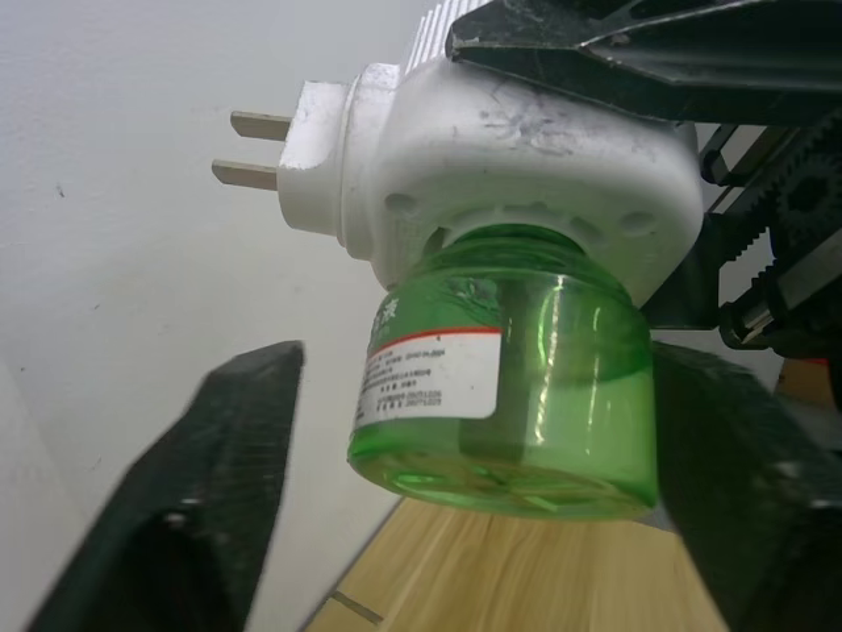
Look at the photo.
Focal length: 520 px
Find the depth of the translucent green liquid bottle.
Options: 2.7 inches | 1.5 inches
Answer: 2.7 inches
Determine whether the translucent green liquid bottle is wider than 3 inches.
Options: Yes | No
Answer: No
